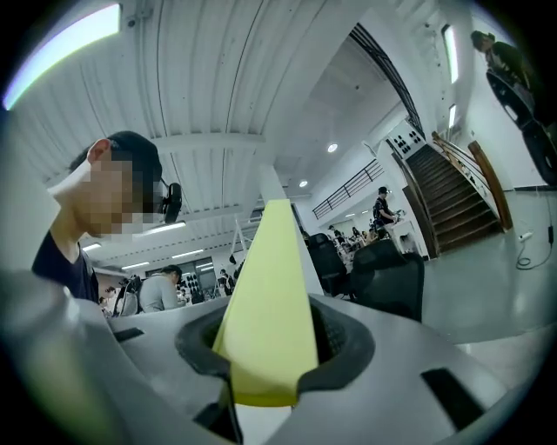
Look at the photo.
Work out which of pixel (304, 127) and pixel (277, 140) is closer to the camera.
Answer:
pixel (277, 140)
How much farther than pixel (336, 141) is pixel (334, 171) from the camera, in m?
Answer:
My estimate is 1.43 m.
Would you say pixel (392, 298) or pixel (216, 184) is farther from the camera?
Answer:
pixel (216, 184)
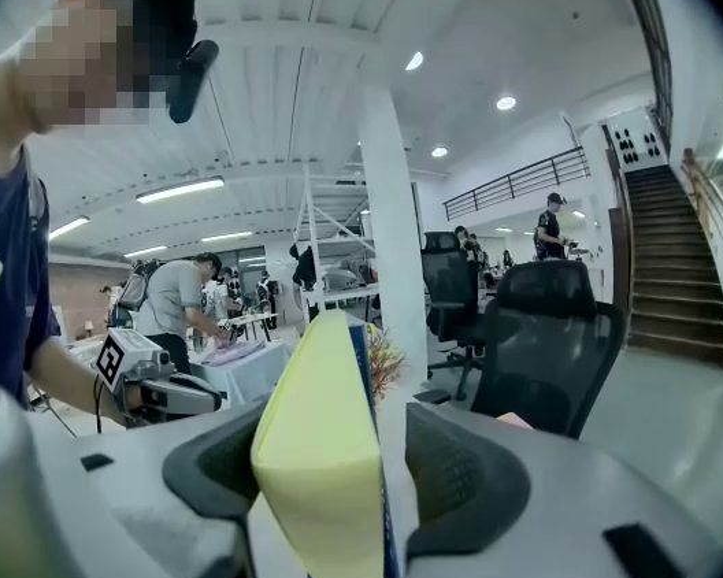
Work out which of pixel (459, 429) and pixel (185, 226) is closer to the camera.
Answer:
pixel (459, 429)
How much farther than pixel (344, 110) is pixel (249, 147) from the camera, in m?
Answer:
My estimate is 0.29 m.
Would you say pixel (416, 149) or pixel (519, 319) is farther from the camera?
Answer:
pixel (416, 149)
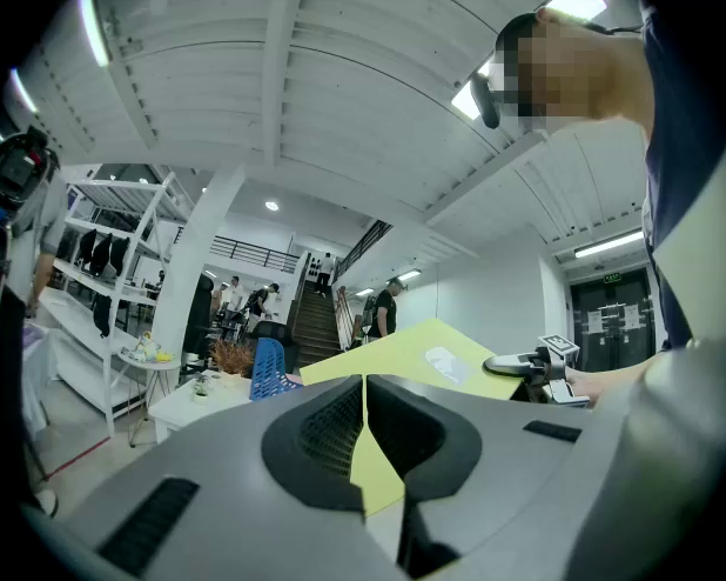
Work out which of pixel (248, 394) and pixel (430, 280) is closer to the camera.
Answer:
pixel (248, 394)
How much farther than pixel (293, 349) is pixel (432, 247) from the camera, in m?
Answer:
My estimate is 1.61 m.
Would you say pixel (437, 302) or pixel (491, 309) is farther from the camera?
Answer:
pixel (437, 302)
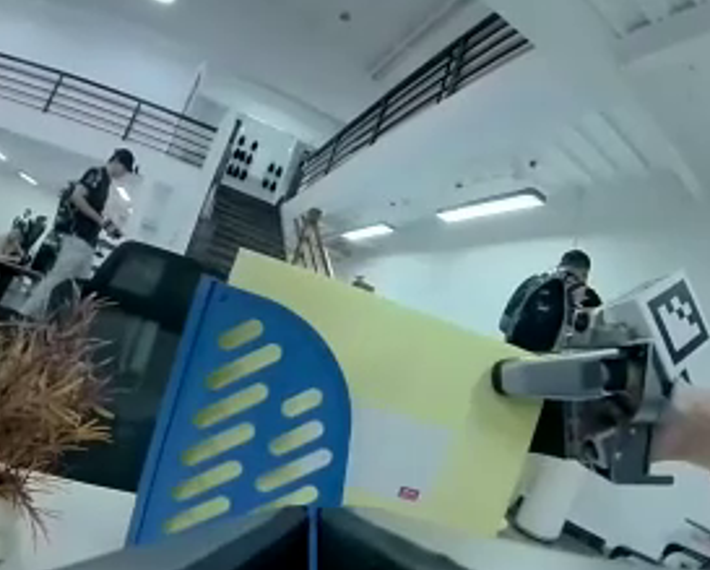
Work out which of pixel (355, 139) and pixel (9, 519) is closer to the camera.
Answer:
pixel (9, 519)
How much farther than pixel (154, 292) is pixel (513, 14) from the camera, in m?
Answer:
My estimate is 0.70 m.
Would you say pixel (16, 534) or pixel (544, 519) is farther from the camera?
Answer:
pixel (544, 519)
